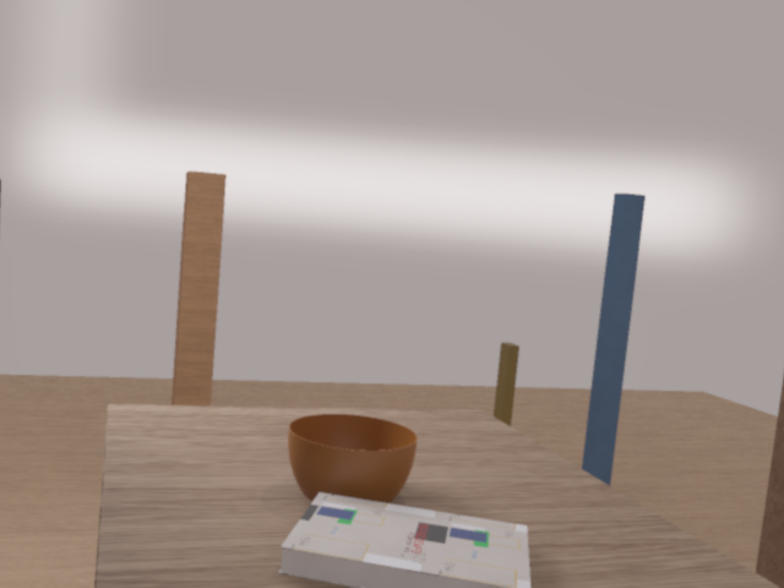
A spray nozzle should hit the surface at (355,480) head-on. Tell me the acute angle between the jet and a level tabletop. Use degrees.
13
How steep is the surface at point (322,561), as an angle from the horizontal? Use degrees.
89
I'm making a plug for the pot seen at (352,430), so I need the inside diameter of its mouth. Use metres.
0.169
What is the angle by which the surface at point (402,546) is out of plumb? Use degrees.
90
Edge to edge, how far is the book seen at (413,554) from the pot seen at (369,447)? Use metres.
0.013
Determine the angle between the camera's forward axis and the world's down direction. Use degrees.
85
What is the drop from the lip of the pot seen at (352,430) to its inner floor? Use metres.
0.079
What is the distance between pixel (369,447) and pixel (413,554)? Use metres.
0.320
